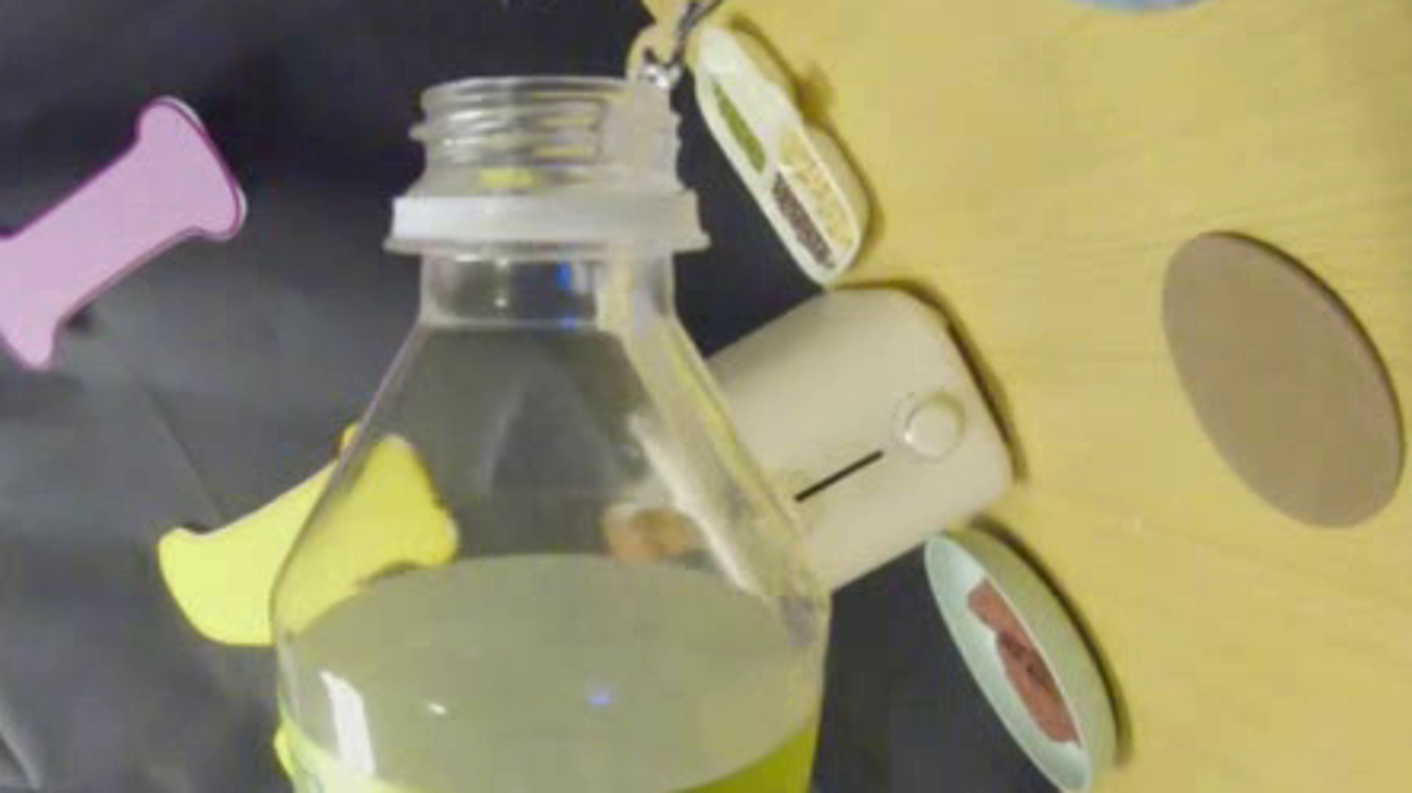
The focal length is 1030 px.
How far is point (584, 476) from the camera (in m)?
0.09
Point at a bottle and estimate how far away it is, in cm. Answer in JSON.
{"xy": [553, 664], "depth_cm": 8.6}
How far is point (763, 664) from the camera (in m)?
0.09
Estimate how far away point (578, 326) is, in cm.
9.2
